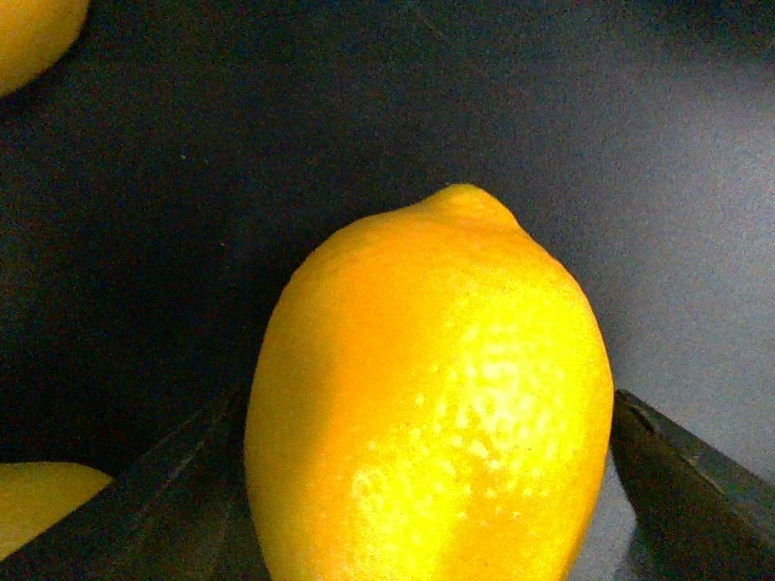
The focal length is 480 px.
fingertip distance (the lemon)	39 millimeters
